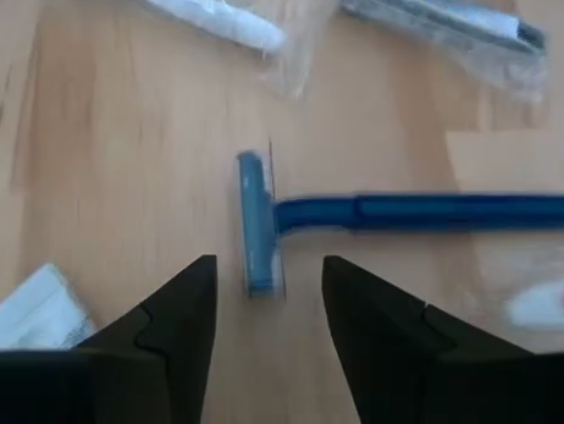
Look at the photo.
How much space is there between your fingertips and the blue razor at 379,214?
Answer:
roughly 37 mm
